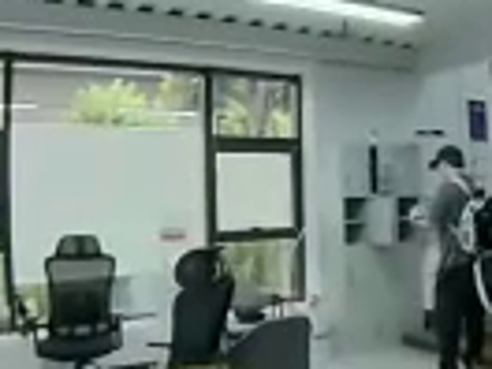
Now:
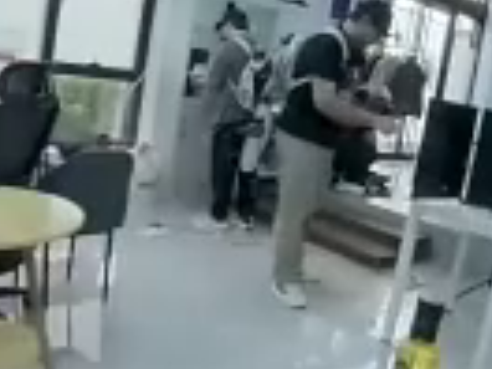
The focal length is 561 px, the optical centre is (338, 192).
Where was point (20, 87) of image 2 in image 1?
[197, 272]
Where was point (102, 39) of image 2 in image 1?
[259, 202]
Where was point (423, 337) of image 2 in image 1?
out of view
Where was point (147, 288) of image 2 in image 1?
out of view
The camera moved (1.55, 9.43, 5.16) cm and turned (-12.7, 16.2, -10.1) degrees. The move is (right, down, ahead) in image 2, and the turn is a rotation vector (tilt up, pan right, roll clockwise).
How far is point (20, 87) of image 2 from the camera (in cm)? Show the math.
In image 1: (197, 272)
Lens distortion: too large to triangulate
Estimated depth ≈ 201.7 cm
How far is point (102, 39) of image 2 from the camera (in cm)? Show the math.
In image 1: (259, 202)
Lens distortion: too large to triangulate
Estimated depth ≈ 478.6 cm
